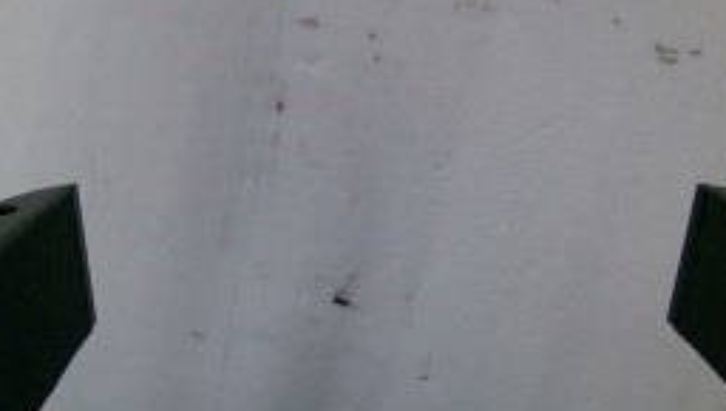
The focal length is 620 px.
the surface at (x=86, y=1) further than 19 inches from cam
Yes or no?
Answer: No.
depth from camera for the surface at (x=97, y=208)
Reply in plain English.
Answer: The surface at (x=97, y=208) sits about 9.1 inches away.
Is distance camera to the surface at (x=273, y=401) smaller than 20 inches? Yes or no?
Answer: Yes.
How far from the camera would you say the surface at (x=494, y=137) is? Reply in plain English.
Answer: Roughly 8.8 inches from the viewpoint.
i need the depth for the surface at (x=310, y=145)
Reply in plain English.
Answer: About 8.9 inches from the camera.
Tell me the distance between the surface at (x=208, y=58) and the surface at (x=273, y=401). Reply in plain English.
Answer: 5.2 inches or so.
